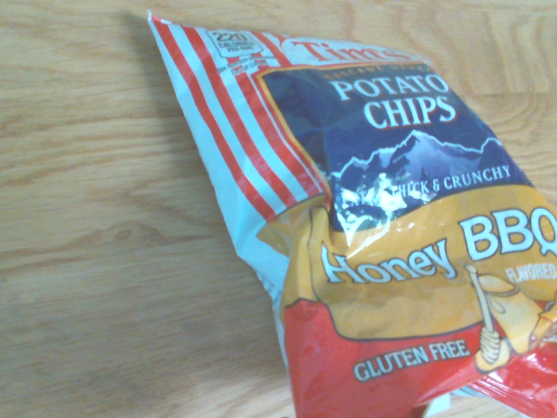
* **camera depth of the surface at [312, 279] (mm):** 149
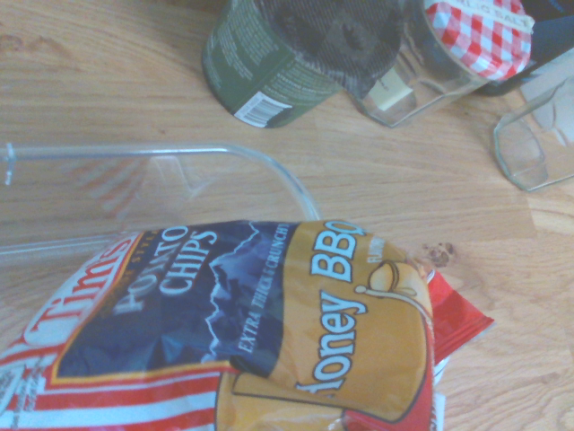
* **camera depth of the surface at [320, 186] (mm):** 347
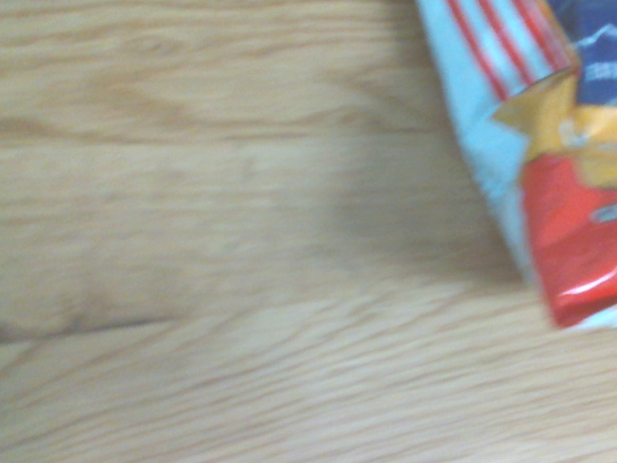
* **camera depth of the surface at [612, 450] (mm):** 260
